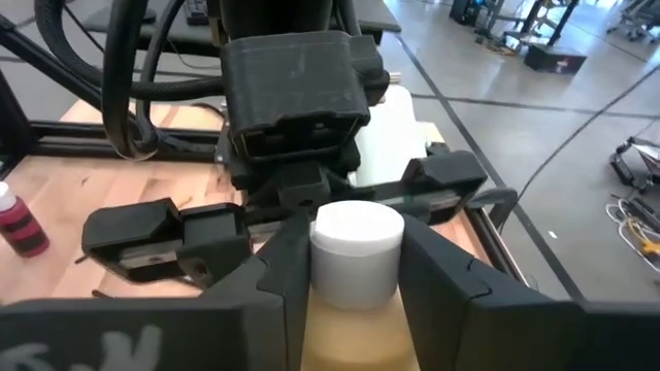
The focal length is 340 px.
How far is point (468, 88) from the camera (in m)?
3.134
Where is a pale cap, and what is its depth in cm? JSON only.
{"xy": [356, 232], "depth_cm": 9.0}
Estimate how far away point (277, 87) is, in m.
0.114
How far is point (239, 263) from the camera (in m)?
0.143
